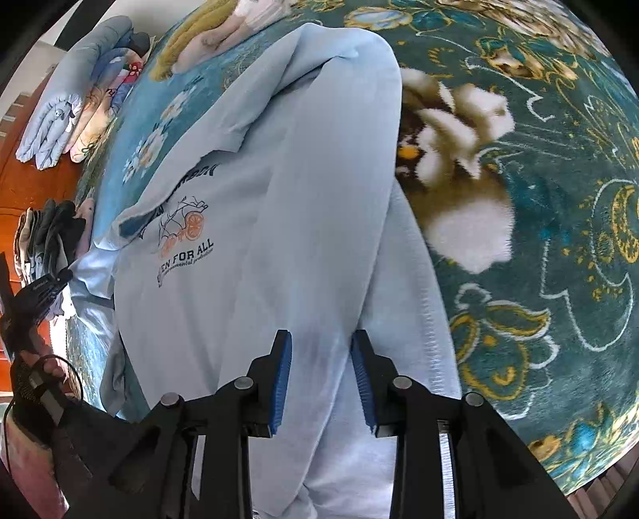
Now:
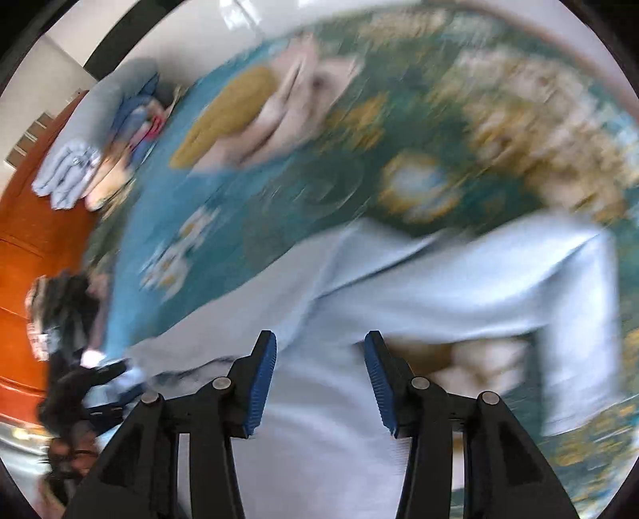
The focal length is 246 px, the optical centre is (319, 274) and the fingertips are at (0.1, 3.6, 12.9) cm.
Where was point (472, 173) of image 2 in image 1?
[425, 9]
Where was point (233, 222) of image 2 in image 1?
[210, 83]
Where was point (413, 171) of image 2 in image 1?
[370, 12]
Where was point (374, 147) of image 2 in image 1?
[338, 8]
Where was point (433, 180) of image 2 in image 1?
[388, 14]
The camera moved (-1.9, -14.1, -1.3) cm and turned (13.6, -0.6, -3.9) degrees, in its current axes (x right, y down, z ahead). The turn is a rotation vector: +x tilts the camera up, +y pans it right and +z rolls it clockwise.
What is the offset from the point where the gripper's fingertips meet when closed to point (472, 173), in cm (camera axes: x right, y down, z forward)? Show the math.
In image 1: (425, 9)
Lens distortion: too large to triangulate
Depth by eye ≈ 19.7 cm
Right of the camera ≈ 15.4 cm
Down from the camera ≈ -10.2 cm
From the fingertips = (right, down, depth) − fingertips = (15.4, -10.2, 19.7) − (0.1, 3.6, 12.9) = (15.3, -13.8, 6.8) cm
Is that point where the fingertips would close? no
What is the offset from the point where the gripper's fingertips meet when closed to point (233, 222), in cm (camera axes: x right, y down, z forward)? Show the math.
In image 1: (210, 83)
Lens distortion: too large to triangulate
Depth by eye ≈ 31.5 cm
Right of the camera ≈ -11.7 cm
Down from the camera ≈ -7.1 cm
From the fingertips = (right, down, depth) − fingertips = (-11.7, -7.1, 31.5) − (0.1, 3.6, 12.9) = (-11.8, -10.7, 18.6) cm
Is that point where the fingertips would close? no
